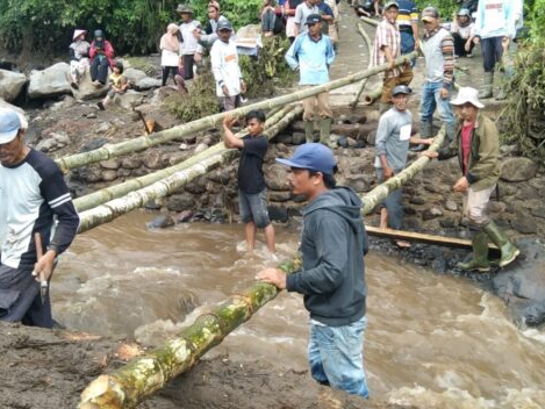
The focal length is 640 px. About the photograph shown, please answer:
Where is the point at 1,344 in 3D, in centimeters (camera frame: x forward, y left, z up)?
(294, 125, -64)

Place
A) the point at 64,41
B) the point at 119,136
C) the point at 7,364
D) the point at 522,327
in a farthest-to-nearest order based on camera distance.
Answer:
the point at 64,41
the point at 119,136
the point at 522,327
the point at 7,364

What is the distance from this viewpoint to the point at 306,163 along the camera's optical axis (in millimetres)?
3108

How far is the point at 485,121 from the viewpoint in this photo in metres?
6.20

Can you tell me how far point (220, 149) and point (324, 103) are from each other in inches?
70.0

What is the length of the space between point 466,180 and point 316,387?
3.97m

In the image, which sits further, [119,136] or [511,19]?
[119,136]

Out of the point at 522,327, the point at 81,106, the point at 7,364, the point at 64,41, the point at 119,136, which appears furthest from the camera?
the point at 64,41

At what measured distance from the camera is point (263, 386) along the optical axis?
286 cm

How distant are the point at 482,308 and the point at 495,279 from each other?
1.50 ft

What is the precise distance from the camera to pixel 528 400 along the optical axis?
184 inches

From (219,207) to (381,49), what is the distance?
10.0 feet

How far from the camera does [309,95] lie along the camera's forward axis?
307 inches

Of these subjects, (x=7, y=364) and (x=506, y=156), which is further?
(x=506, y=156)

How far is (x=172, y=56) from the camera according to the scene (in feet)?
41.9

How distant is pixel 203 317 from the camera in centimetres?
299

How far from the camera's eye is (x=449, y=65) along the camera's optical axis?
765 cm

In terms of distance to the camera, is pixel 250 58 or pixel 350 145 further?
pixel 250 58

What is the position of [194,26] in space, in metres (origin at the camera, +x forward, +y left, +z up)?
(12.03, 1.46, 3.34)

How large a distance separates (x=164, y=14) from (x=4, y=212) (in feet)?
53.6

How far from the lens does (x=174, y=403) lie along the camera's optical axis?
284 centimetres

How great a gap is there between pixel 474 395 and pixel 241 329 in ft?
6.44

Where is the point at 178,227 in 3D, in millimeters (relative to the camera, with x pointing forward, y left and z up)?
(8572, 1257, -303)
